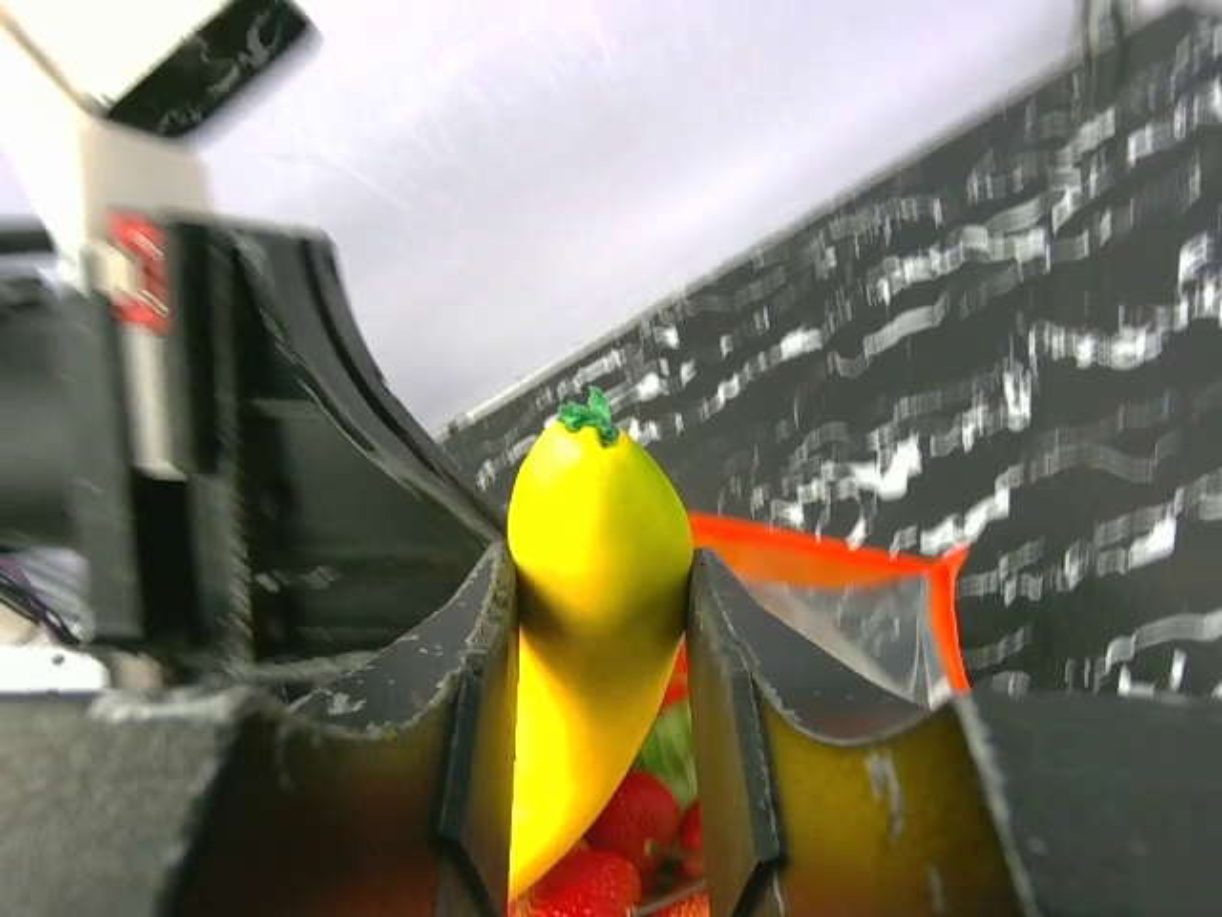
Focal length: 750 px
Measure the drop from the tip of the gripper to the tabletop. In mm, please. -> 261
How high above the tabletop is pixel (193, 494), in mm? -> 297
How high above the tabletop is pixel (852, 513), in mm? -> 0
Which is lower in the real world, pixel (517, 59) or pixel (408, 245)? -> pixel (408, 245)
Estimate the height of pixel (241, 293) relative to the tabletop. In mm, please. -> 319
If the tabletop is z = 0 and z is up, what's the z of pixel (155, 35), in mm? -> 358
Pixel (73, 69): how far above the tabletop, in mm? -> 360
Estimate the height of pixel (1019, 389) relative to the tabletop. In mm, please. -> 0
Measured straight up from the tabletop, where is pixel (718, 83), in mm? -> 101
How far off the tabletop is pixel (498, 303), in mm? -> 35
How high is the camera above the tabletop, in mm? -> 382
